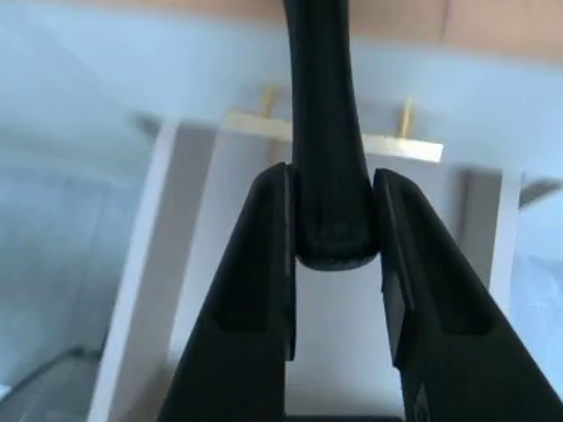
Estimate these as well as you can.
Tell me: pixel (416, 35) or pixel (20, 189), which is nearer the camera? pixel (416, 35)
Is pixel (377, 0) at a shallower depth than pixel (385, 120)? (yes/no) yes
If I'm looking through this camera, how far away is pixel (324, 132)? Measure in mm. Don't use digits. one hundred fifty-eight millimetres
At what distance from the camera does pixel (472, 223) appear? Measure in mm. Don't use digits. five hundred four millimetres
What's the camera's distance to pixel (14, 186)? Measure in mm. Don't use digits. one thousand forty-three millimetres
